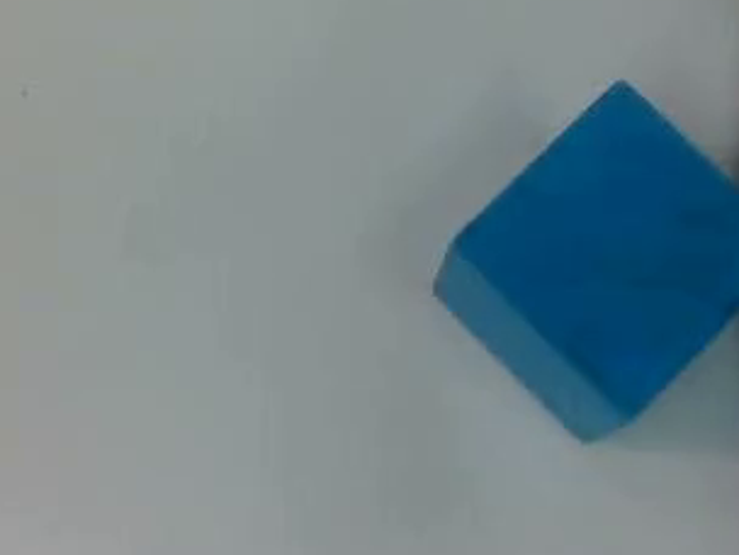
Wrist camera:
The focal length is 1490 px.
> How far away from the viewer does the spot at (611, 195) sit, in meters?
0.290 meters.
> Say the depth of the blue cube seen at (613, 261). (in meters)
0.287 meters.
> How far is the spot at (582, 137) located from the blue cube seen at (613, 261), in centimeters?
2.6 centimeters.
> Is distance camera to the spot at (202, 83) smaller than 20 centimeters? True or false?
False.
